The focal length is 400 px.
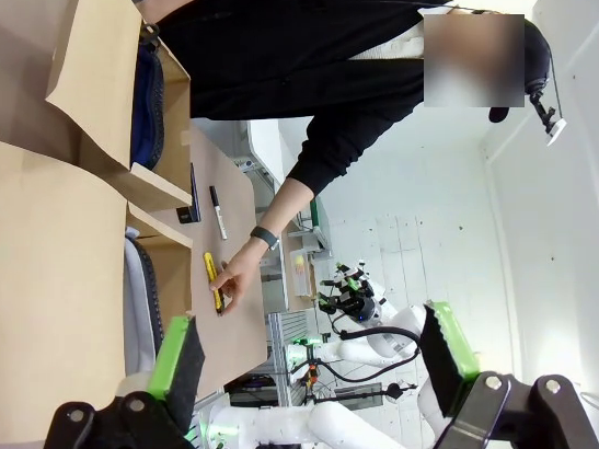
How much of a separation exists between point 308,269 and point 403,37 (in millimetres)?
1747

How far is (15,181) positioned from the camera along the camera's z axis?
26.5 cm

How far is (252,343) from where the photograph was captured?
1.085 m

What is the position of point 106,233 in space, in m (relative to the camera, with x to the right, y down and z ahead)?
(-0.201, 0.010, 0.381)

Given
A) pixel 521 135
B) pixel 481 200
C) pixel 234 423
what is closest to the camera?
pixel 234 423

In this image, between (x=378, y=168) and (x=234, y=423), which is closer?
(x=234, y=423)

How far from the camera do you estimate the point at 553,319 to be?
7.430 feet

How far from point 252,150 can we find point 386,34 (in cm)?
89.7

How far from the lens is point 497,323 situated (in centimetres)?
296.2

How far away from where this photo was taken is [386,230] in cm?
333.5

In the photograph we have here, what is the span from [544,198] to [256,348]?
90.16 inches

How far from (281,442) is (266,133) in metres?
1.273

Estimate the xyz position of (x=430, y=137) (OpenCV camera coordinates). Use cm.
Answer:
(117.0, -76.9, 334.3)

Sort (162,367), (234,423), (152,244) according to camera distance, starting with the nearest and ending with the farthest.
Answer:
1. (162,367)
2. (152,244)
3. (234,423)

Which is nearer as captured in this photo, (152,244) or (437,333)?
(437,333)

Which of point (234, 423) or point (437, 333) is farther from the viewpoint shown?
point (234, 423)

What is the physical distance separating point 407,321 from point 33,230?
1.011m

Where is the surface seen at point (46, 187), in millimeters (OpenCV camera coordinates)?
(-223, -32, 300)

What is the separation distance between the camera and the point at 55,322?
28.5cm

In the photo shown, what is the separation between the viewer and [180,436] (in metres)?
0.081

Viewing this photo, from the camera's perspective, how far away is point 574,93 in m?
1.864

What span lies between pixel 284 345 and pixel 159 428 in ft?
6.267

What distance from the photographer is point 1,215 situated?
9.74 inches
